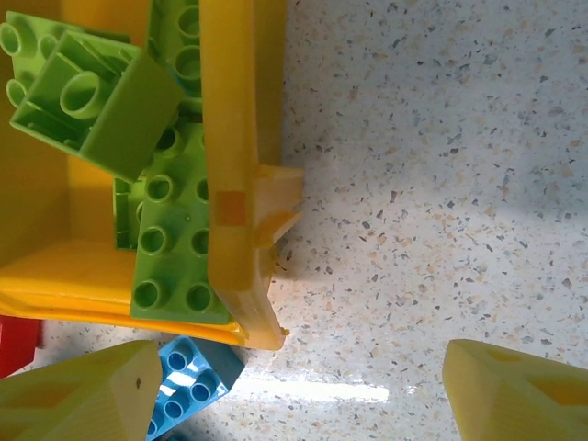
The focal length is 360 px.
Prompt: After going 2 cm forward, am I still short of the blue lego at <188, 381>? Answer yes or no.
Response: yes

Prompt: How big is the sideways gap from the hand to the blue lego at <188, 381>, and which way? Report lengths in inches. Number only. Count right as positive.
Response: -1.8

